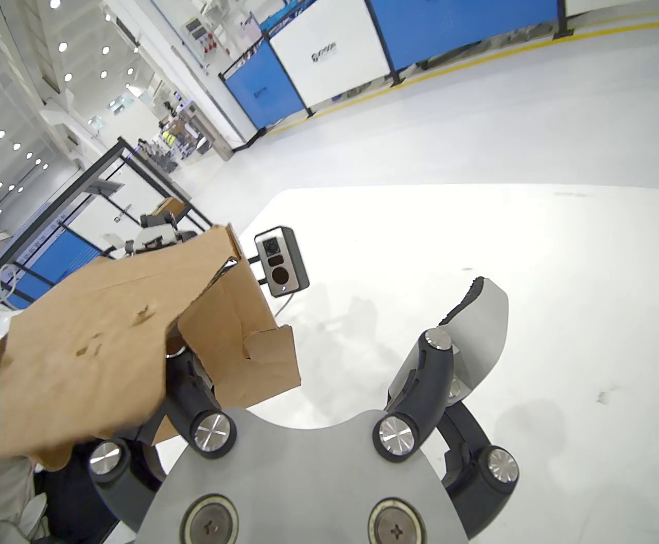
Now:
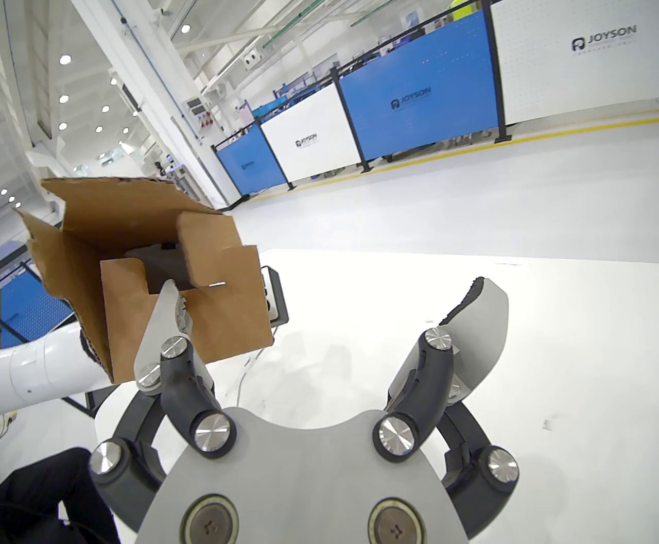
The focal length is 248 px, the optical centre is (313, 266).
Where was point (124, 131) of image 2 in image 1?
[128, 71]
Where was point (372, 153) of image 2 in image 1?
[403, 61]
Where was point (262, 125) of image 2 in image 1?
[272, 40]
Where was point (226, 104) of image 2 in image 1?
[230, 21]
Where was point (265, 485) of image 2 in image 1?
on the gripper
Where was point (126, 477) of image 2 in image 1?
on the gripper
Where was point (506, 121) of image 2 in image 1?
[567, 12]
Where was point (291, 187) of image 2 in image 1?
[311, 114]
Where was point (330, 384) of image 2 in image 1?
[354, 339]
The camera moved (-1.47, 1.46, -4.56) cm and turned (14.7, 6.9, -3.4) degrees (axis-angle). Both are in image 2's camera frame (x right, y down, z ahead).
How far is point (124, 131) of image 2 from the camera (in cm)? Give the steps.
In image 1: (128, 71)
Lens distortion: too large to triangulate
Depth: about 463.5 cm
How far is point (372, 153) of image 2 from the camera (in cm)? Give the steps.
In image 1: (403, 61)
Lens distortion: too large to triangulate
Depth: about 284.1 cm
